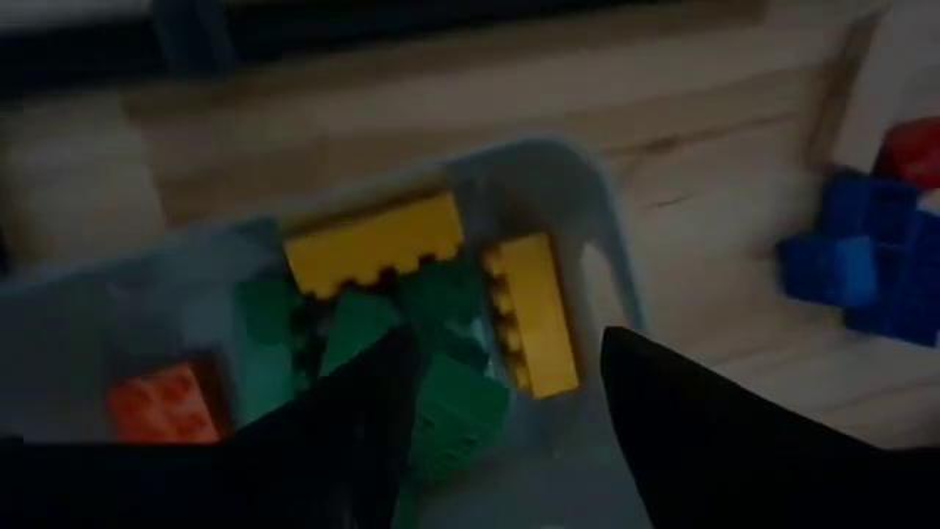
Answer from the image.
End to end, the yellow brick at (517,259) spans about 6.3 centimetres.
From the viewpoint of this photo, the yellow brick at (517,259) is 18.2 centimetres away.
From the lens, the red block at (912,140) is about 23.1 centimetres away.
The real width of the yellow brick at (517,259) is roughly 2.7 centimetres.
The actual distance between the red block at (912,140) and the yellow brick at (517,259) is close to 21.3 centimetres.
